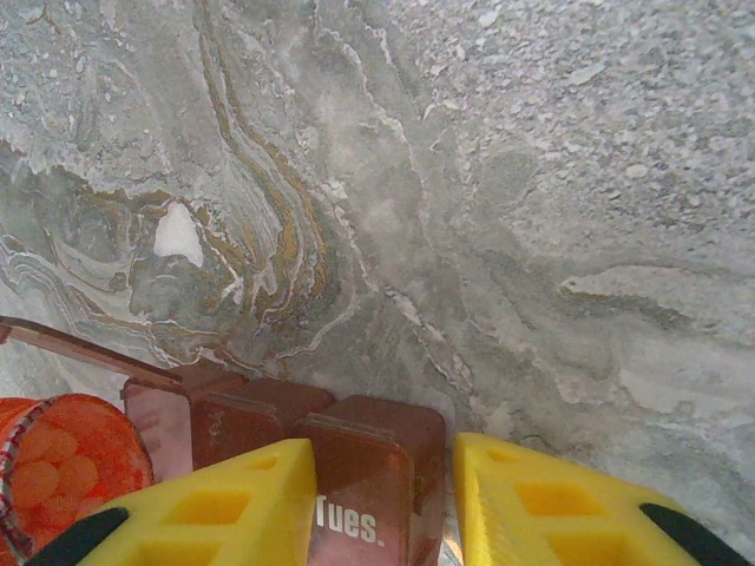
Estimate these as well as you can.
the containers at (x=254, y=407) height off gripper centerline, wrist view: up 0.3 cm
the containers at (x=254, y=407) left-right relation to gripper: left
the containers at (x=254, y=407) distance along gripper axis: 1.2 cm
